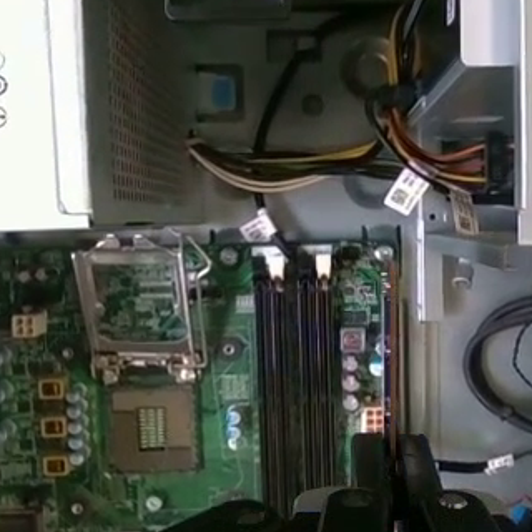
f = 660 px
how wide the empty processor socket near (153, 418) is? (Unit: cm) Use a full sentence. The width of the empty processor socket near (153, 418) is 3.9 cm.
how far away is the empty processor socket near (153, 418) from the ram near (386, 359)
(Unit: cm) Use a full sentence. Measured point to point, the ram near (386, 359) and the empty processor socket near (153, 418) are 11.3 cm apart.
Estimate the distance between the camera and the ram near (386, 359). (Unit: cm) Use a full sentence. The ram near (386, 359) lies at roughly 30.5 cm from the camera.
